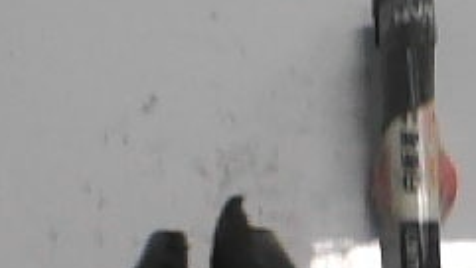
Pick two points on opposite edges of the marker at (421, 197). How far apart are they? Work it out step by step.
Real span ≈ 2.6 cm
Opposite edges: (376, 198), (451, 197)
Span in the image = √((451 - 376)² + (198 - 197)²) = 75 px
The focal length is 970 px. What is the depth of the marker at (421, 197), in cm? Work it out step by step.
Depth = focal length · real span / span in the image = 970 · 2.6 / 75 = 33.6 cm
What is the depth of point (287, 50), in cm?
36.6
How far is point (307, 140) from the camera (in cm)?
35.7
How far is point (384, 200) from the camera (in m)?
0.338
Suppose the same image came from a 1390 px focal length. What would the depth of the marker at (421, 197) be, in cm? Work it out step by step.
Depth = focal length · real span / span in the image = 1390 · 2.6 / 75 = 48.2 cm
